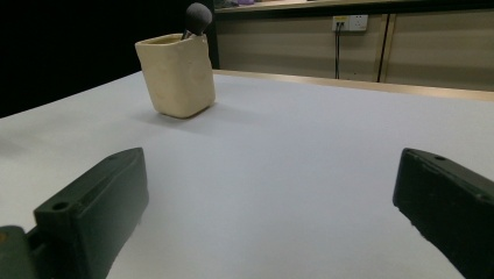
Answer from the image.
Prompt: Before I do anything, I need to know how wide the cream square cup is. [inches]
Response: 3.9 inches.

Prompt: Taking depth into account, what's the distance between the black-handled makeup brush at pixel x=198, y=14 and the cream square cup at pixel x=174, y=58? [inches]
Response: 2.7 inches.

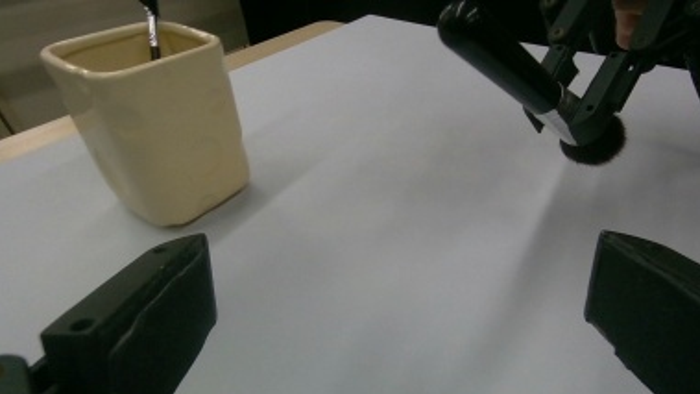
Prompt: Before I do anything, I need to know how wide the cup is. [inches]
Response: 3.9 inches.

